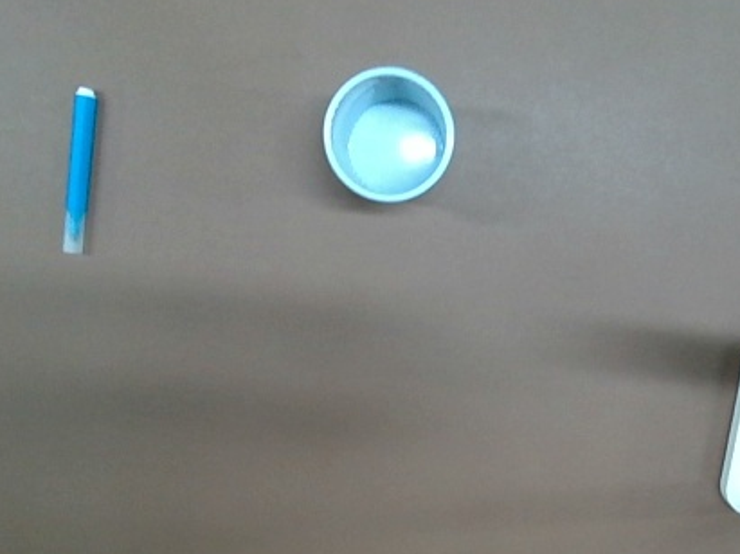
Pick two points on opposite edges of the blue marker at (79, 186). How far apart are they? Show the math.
Actual size ≈ 13.2 cm
Edge pixels: (74, 253), (87, 88)
Apparent size = √((87 − 74)² + (253 − 88)²) = 166 px
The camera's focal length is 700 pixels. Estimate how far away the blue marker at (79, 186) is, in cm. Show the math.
Depth = focal length × actual size ÷ apparent size = 700 × 13.2 ÷ 166 = 55.7 cm
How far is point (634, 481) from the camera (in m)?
0.645
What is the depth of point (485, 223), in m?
0.589
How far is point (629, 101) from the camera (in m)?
0.571
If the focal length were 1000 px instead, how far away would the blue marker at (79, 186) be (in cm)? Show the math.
Depth = focal length × actual size ÷ apparent size = 1000 × 13.2 ÷ 166 = 79.5 cm
